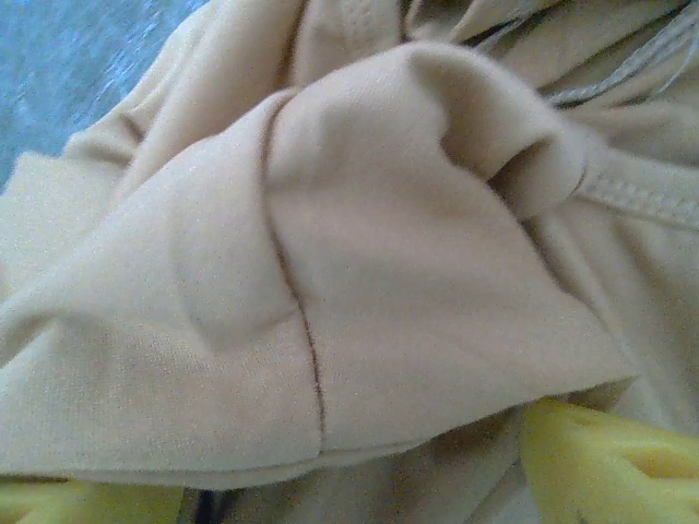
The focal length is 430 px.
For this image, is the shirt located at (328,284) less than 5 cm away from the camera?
No.
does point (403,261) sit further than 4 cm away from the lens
Yes.
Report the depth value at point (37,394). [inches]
2.4 in.
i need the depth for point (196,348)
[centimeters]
7.0 cm.
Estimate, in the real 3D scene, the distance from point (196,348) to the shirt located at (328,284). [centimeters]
2.4 cm.
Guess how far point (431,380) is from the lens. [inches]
3.0 in.
